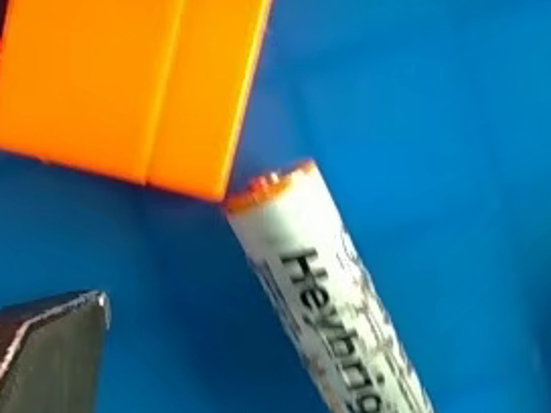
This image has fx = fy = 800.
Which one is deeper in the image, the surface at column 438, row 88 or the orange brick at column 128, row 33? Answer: the surface at column 438, row 88
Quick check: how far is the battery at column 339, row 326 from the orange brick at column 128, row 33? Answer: 4.6 cm
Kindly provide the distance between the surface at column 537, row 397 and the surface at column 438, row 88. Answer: 5.3 cm
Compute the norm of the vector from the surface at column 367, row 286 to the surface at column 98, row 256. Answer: 4.0 cm
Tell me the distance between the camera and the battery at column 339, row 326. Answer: 10.7 cm
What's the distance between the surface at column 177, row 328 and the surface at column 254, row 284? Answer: 1.3 cm
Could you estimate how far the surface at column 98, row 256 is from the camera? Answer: 11.8 cm
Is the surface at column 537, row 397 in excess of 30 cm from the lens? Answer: no
